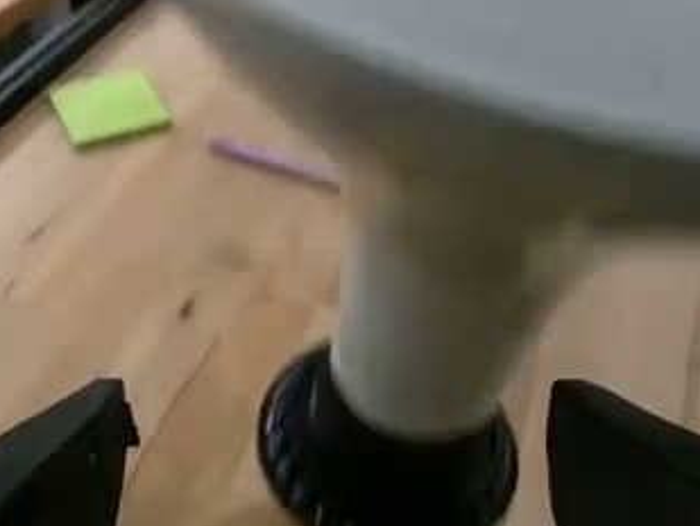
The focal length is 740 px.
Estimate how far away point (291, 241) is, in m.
0.478
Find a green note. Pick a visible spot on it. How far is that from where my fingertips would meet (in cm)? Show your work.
Where the fingertips would meet: at (340, 416), depth ≈ 11.0 cm
Green note: at (109, 107), depth ≈ 55.8 cm
Forward = object depth - fingertip depth = 55.8 - 11.0 = 44.8 cm
Right of the fingertips ≈ -13.3 cm
Down from the fingertips ≈ -15.6 cm
Straight-line distance = √(forward² + right² + down²) = √(44.8² + (-13.3)² + (-15.6)²) = 49.3 cm
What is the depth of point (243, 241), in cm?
47.6
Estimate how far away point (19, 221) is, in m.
0.479
